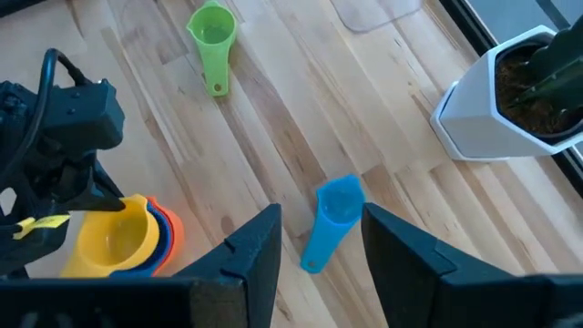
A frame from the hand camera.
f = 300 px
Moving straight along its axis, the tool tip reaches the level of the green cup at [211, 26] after 40 cm.
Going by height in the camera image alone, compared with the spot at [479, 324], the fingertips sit higher.
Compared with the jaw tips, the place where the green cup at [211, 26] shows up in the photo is higher.
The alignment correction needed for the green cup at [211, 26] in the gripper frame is 14 cm to the left and 10 cm up.
